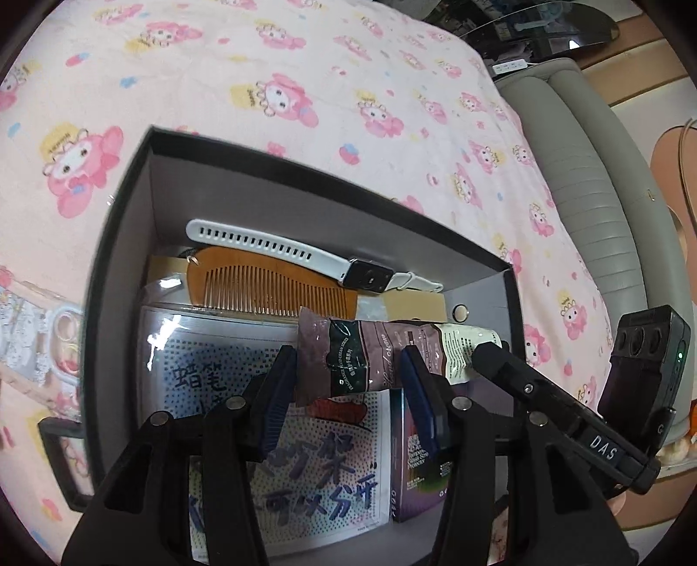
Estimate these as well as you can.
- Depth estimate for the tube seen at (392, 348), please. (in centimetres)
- 13.2 cm
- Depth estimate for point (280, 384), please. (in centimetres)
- 9.0 cm
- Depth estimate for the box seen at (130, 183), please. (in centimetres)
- 7.2 cm
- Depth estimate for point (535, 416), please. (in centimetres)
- 6.3 cm
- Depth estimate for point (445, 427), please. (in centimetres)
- 6.8 cm
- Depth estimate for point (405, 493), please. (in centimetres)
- 17.0 cm
